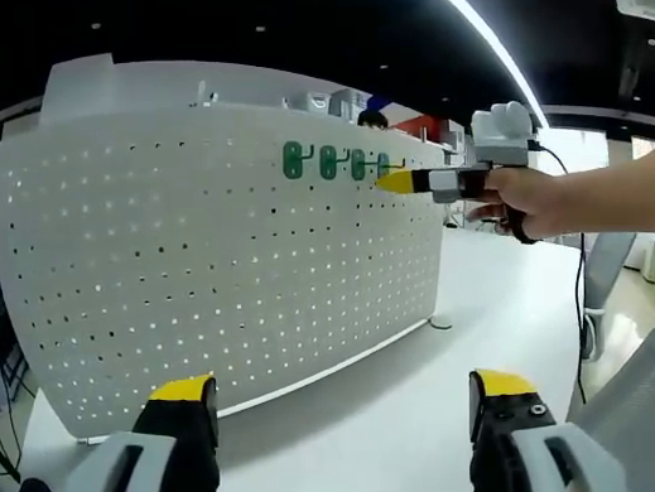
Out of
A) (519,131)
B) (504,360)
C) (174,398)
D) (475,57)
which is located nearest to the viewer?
(174,398)

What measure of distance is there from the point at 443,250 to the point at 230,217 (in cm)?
117.3

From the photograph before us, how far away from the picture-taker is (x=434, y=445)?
0.759 feet

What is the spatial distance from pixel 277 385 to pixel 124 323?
0.729ft

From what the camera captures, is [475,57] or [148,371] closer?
[148,371]

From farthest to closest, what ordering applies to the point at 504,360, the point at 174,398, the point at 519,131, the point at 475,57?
the point at 475,57, the point at 504,360, the point at 519,131, the point at 174,398

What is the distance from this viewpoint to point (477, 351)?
41.3 centimetres

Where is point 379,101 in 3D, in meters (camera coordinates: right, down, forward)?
(0.782, -2.269, 3.695)

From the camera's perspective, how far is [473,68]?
9.014ft

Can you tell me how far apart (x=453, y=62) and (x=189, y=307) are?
156.33 inches

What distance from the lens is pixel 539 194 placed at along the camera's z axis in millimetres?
211

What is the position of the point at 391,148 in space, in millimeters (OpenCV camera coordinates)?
(100, -156, 396)

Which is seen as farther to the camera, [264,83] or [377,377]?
[264,83]

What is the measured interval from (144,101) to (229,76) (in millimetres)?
944

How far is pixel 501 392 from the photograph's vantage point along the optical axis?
2.84 inches

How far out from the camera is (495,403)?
0.221 feet

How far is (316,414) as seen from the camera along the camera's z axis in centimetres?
30.4

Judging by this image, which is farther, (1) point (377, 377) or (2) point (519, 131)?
(1) point (377, 377)

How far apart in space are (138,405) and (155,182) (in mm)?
258

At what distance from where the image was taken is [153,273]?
8.91 inches

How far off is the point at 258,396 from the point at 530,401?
347mm

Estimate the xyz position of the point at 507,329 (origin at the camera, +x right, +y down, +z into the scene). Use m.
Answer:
(0.393, 0.182, 0.466)

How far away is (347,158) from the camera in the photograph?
0.346 metres
